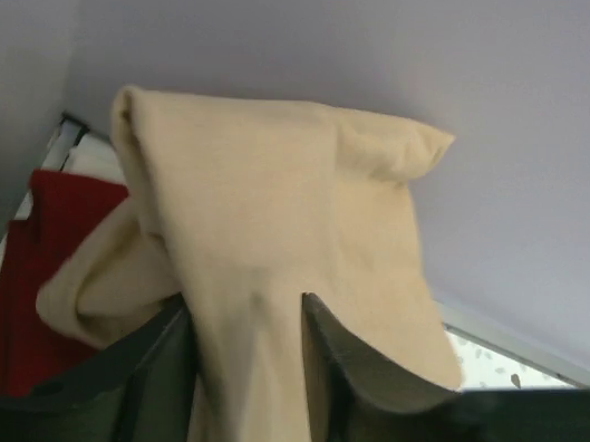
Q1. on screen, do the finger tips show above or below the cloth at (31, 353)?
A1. above

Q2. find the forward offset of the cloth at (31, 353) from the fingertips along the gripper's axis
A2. 0.018m

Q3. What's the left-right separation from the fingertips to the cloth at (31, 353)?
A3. 0.113m to the left

